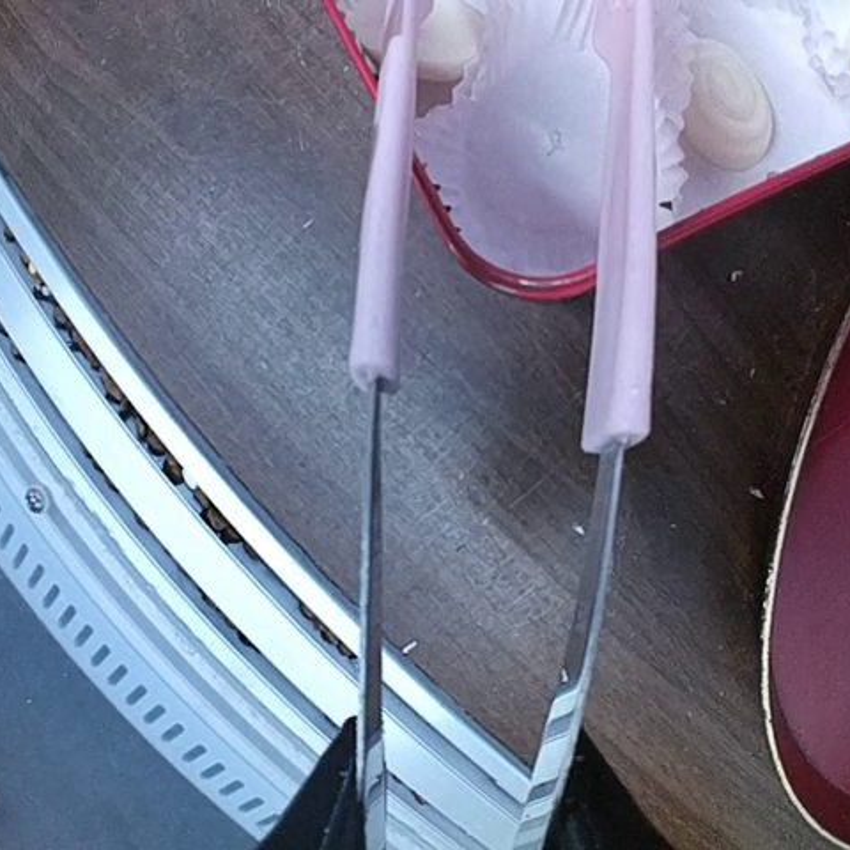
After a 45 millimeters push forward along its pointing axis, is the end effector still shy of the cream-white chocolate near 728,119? yep
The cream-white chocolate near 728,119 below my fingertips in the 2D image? Nope.
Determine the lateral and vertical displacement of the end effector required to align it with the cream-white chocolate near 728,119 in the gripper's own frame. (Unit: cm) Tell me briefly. Shift 6.9 centimeters right and 10.6 centimeters up.
